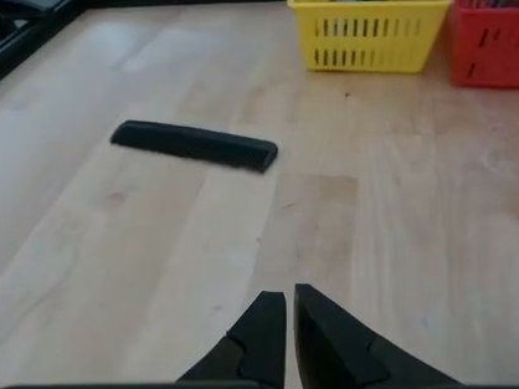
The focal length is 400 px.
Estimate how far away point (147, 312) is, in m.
0.20
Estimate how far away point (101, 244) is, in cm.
23.4
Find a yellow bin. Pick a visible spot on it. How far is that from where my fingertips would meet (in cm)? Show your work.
Where the fingertips would meet: at (285, 298), depth ~ 11.0 cm
Yellow bin: at (361, 36), depth ~ 29.4 cm
Ahead = object depth - fingertip depth = 29.4 - 11.0 = 18.4 cm
Right of the fingertips ~ 7.4 cm
Down from the fingertips ~ -16.0 cm
Straight-line distance = sqrt(ahead**2 + right**2 + down**2) = sqrt(18.4**2 + 7.4**2 + (-16.0)**2) = 25.5 cm
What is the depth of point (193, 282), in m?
0.21
